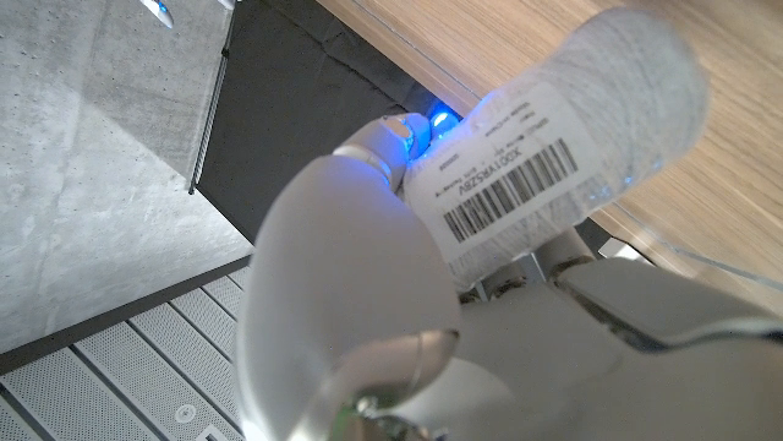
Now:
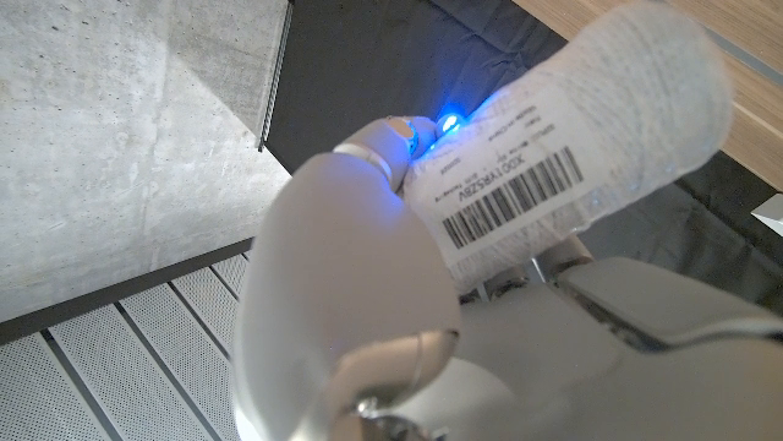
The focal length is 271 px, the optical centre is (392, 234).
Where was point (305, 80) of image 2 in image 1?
[240, 128]
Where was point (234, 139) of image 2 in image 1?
[160, 183]
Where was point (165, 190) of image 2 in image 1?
[71, 242]
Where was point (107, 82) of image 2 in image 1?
[2, 133]
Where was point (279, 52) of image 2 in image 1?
[212, 99]
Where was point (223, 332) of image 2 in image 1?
[143, 397]
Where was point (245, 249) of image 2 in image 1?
[173, 296]
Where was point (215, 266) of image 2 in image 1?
[134, 319]
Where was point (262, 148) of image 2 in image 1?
[193, 191]
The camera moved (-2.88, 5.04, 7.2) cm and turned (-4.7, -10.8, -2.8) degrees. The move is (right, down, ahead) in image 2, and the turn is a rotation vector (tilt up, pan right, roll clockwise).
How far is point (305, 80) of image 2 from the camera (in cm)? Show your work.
Match in image 1: (240, 128)
Lens distortion: small, but non-square pixels can throw off triangulation
Depth ~ 104.1 cm
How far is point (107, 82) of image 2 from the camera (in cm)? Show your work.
Match in image 1: (2, 133)
Lens distortion: small, but non-square pixels can throw off triangulation
Depth ~ 75.0 cm
